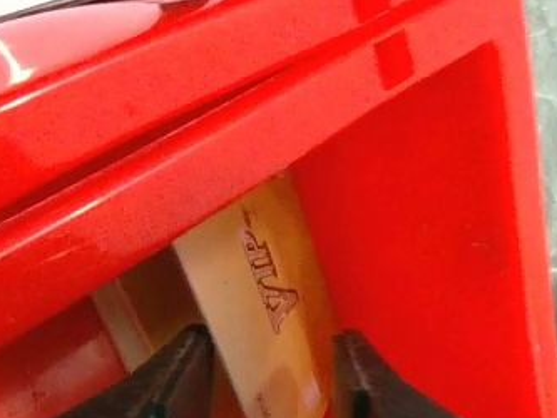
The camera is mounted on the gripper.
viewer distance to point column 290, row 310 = 17 centimetres
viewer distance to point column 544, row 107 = 27 centimetres
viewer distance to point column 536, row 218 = 13 centimetres
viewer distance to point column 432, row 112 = 13 centimetres
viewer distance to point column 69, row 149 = 7 centimetres
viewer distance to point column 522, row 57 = 12 centimetres
